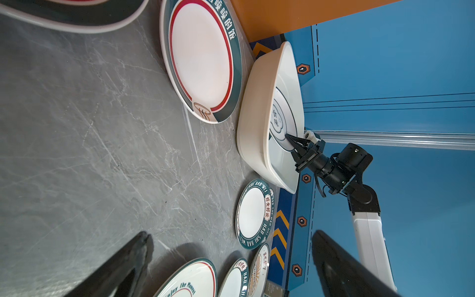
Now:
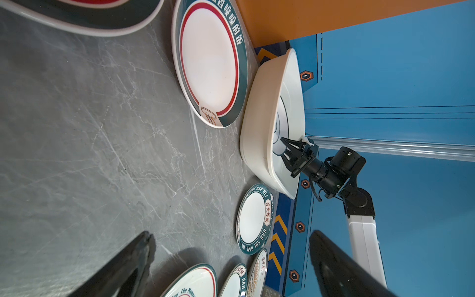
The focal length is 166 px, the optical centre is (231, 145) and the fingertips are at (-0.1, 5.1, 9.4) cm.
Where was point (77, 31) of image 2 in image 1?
[63, 28]
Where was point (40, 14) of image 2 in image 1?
[25, 14]
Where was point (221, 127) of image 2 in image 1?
[215, 122]
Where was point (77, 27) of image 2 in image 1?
[62, 25]
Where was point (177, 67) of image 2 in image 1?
[166, 62]
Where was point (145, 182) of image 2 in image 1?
[139, 178]
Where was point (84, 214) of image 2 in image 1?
[78, 210]
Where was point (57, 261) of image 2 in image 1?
[52, 256]
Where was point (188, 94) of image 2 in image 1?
[179, 90]
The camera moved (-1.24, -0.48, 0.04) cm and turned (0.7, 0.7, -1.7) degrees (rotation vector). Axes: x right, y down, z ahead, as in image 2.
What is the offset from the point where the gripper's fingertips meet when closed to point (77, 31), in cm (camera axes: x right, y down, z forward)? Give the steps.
Match in image 1: (63, 28)
Lens distortion: small, but non-square pixels can throw off triangulation
Depth ≈ 12.2 cm
Right of the camera ≈ -11.3 cm
Down from the camera ≈ -7.9 cm
Offset = (right, down, depth) - fingertips = (-11.3, -7.9, 12.2) - (-0.1, 5.1, 9.4) = (-11.2, -13.0, 2.8) cm
Between the fingers? no
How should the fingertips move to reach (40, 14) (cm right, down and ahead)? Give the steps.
Match in image 1: (25, 14)
Lens distortion: small, but non-square pixels can throw off triangulation
Depth ≈ 10.7 cm
Right of the camera ≈ -12.3 cm
Down from the camera ≈ -7.9 cm
Offset = (right, down, depth) - fingertips = (-12.3, -7.9, 10.7) - (-0.1, 5.1, 9.4) = (-12.2, -13.0, 1.3) cm
Between the fingers? no
